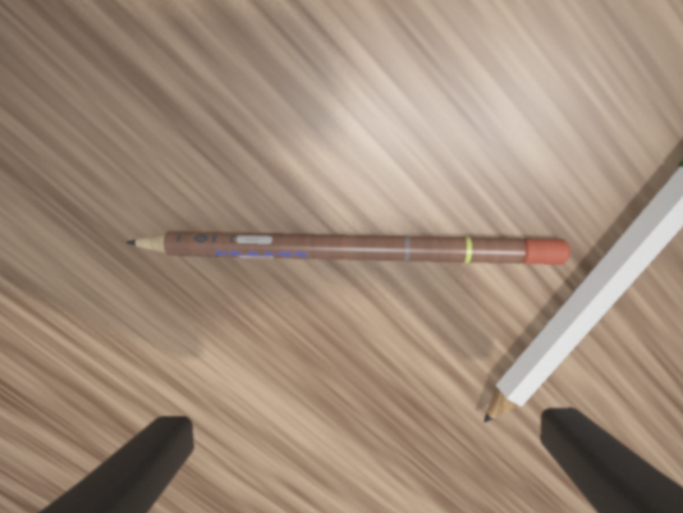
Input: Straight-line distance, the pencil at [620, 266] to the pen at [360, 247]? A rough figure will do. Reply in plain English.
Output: My estimate is 70 mm.
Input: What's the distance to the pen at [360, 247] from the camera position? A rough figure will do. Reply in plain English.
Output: It's roughly 114 mm from the lens.
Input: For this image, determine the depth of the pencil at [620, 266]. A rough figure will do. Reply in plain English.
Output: It's about 106 mm away.
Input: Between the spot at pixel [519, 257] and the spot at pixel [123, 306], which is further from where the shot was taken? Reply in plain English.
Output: The spot at pixel [123, 306] sits farther back.
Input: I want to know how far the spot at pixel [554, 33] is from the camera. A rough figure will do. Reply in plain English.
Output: Looks like 99 mm.
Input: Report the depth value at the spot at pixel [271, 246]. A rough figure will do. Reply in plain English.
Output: 116 mm from the camera.
